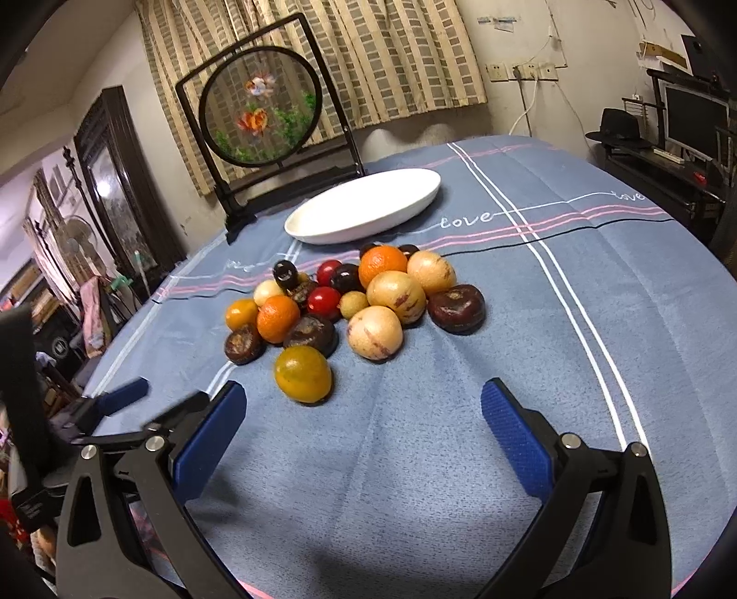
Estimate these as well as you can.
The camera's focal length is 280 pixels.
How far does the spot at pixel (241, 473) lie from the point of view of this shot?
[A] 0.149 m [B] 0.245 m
[A]
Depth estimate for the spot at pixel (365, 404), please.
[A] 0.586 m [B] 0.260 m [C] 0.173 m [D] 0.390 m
[C]
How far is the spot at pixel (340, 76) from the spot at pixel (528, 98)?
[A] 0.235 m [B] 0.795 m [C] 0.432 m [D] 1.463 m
[B]
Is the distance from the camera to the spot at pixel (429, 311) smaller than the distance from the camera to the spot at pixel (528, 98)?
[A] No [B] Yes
[B]
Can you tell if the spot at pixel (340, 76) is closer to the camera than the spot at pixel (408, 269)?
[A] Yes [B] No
[B]
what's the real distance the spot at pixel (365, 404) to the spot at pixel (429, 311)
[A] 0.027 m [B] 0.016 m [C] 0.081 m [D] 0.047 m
[C]
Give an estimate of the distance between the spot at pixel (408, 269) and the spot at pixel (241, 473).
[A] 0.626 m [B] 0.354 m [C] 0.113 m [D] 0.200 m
[D]
